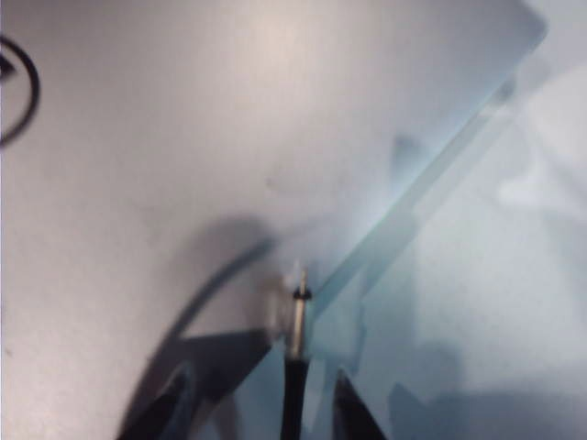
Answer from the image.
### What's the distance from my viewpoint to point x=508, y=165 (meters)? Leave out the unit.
0.164

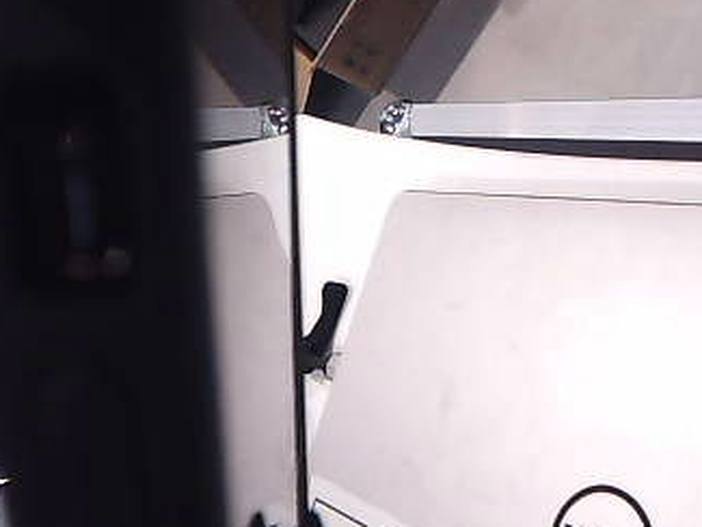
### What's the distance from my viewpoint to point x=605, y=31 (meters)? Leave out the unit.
1.386

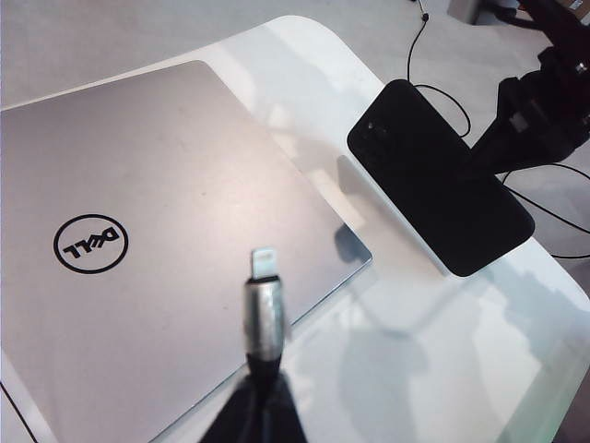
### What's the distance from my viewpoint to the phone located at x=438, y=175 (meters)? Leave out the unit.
0.329

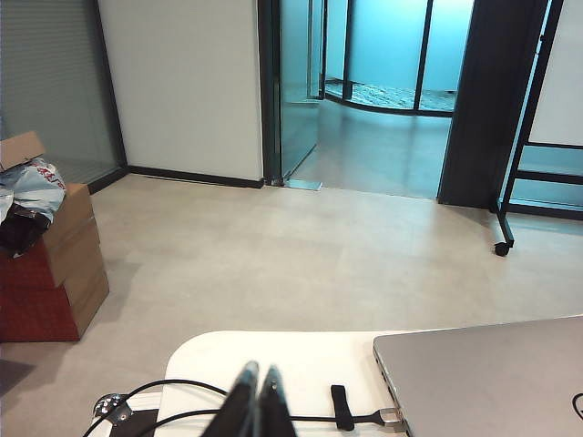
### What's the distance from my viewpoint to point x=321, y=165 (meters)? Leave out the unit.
2.967

